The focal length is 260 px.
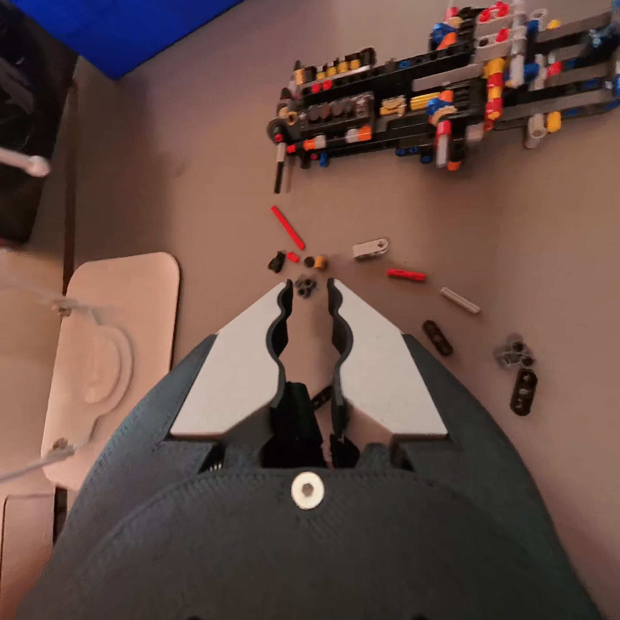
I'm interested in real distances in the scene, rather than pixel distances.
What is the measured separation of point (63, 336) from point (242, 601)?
1.192ft

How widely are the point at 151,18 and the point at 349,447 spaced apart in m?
0.449

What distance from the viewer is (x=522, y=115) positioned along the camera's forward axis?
14.9 centimetres

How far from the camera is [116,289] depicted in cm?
26.9

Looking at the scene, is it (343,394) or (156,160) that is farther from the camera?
(156,160)

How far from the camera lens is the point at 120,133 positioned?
31.1 cm

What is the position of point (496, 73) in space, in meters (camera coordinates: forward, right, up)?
(0.142, 0.101, 0.129)

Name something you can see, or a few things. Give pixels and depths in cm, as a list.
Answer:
- tan bush (320,262): 18.6 cm
- small dark connector (304,287): 18.7 cm
- table (201,166): 25.4 cm
- long red axle (287,227): 20.3 cm

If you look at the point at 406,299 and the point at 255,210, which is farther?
the point at 255,210

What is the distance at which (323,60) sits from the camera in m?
0.220

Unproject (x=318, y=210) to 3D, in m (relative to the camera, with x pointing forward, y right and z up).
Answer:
(0.201, 0.006, 0.077)

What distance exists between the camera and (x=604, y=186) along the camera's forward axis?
0.140m

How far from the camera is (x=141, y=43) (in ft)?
0.961

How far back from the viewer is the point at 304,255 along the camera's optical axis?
200 mm

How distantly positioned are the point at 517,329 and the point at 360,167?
14.9 centimetres

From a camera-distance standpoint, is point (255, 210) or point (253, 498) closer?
point (253, 498)

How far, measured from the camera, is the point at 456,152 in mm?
151

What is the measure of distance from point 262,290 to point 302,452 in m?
0.121
